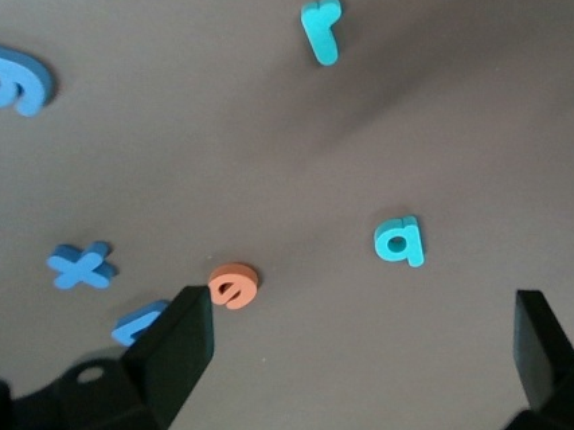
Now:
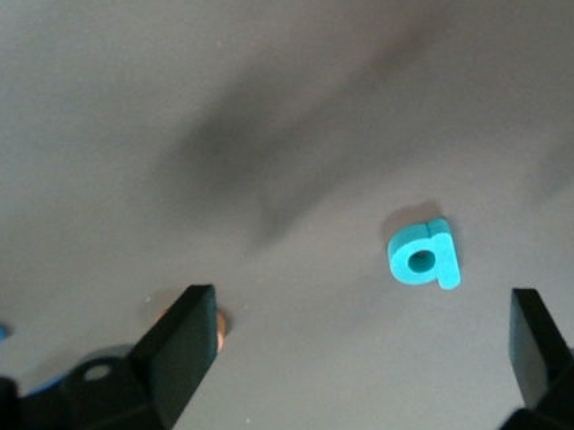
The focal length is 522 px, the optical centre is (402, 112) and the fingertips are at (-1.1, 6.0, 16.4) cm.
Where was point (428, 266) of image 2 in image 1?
[401, 249]
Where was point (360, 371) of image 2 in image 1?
[349, 326]
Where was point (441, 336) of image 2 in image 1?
[409, 303]
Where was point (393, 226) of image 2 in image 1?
[378, 219]
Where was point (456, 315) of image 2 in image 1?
[420, 286]
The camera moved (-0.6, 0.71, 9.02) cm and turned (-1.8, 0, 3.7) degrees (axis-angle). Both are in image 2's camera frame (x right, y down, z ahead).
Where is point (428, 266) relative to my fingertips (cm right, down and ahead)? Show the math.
Same point in image 1: (401, 249)
Lens distortion: small
With the camera's turn undone = (401, 249) rotated by (1.8, 0, -3.7) degrees = (409, 231)
Disparity in y = 231 − 266 = -35 px
Pixels from centre = 231 − 112 = 119 px
Depth = (focal length × move down − pixels from centre × move ahead) ÷ disparity = (522 × 0.71 − 119 × 9.02) ÷ (-35) = (370.62 − 1073.38) ÷ (-35) = -702.76 ÷ (-35) = 20.1 cm
Right of the camera = (x − centre x) × depth ÷ focal length = (428 − 402) × 20.1 ÷ 522 = 1.0 cm
Down from the camera = (y − centre y) × depth ÷ focal length = (266 − 112) × 20.1 ÷ 522 = 5.9 cm
Offset = (right, down, depth) − fingertips = (1.0, 5.9, 20.1) − (-1.1, 6.0, 16.4) = (2.1, -0.1, 3.7) cm
Between the fingers? no
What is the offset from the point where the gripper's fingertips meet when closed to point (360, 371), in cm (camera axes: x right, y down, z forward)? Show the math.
Same point in image 1: (349, 326)
Lens distortion: small
With the camera's turn undone = (349, 326) rotated by (1.8, 0, -3.7) degrees = (363, 310)
Disparity in y = 310 − 371 = -61 px
Pixels from centre = 310 − 112 = 198 px
Depth = (focal length × move down − pixels from centre × move ahead) ÷ disparity = (522 × 0.71 − 198 × 9.02) ÷ (-61) = (370.62 − 1785.96) ÷ (-61) = -1415.34 ÷ (-61) = 23.2 cm
Right of the camera = (x − centre x) × depth ÷ focal length = (360 − 402) × 23.2 ÷ 522 = -1.9 cm
Down from the camera = (y − centre y) × depth ÷ focal length = (371 − 112) × 23.2 ÷ 522 = 11.5 cm
Offset = (right, down, depth) − fingertips = (-1.9, 11.5, 23.2) − (-1.1, 6.0, 16.4) = (-0.8, 5.5, 6.8) cm
Between the fingers? no
